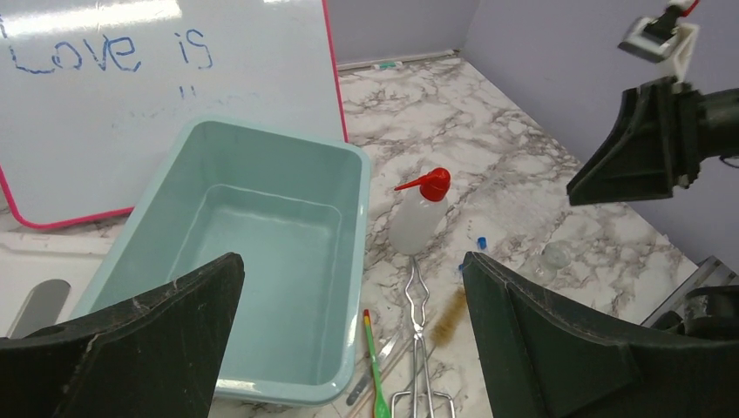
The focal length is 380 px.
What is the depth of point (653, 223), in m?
0.78
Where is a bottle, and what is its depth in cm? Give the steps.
Location: (424, 205)
Edges: (399, 207), (445, 214)
Size in pixels = √((445 - 399)² + (214 - 207)²) = 47 px
Physical size ≈ 6.1 cm
Depth = focal length · physical size / size in pixels = 380 · 6.1 / 47 = 49.3 cm
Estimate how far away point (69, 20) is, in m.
0.41
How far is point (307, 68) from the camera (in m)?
0.54
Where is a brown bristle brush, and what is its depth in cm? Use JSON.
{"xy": [442, 333], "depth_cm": 48.9}
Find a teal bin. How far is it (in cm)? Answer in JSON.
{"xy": [257, 193], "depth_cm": 50.6}
